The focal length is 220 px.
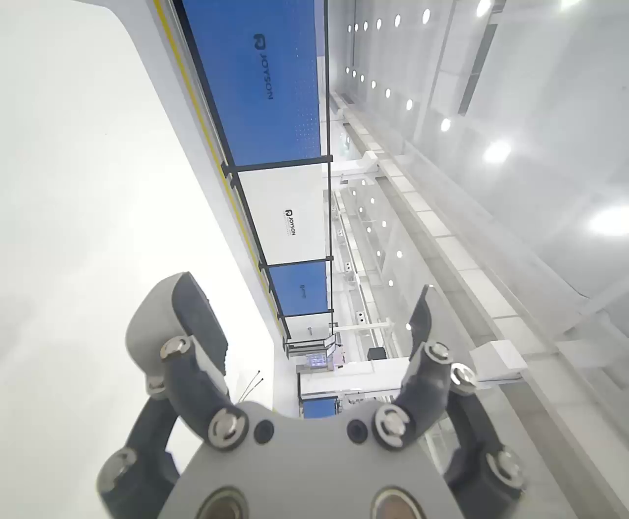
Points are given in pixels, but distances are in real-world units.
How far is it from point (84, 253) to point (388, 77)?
7.099 metres

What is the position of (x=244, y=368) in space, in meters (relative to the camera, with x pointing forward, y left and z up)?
(0.588, 0.173, -0.280)

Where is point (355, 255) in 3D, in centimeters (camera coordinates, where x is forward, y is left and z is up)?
(583.5, -126.8, 25.2)

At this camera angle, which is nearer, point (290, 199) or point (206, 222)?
point (206, 222)

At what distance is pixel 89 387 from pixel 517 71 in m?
4.716

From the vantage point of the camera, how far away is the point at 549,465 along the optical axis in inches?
106.97

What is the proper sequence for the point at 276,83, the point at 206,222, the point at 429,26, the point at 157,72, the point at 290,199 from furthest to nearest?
the point at 429,26 → the point at 290,199 → the point at 276,83 → the point at 157,72 → the point at 206,222

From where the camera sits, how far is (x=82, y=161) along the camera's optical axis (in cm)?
20.2

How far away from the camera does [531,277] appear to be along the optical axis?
3303mm

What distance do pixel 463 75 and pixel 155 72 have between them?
14.832ft

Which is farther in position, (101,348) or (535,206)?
(535,206)

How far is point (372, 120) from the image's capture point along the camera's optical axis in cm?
623.1

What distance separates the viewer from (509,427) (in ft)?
10.019

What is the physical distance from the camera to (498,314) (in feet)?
11.306

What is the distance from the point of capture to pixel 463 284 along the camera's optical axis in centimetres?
387.7

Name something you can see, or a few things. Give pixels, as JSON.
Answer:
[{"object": "zip ties", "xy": [262, 379]}]

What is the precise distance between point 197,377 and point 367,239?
20.859 feet

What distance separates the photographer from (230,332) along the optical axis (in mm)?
517
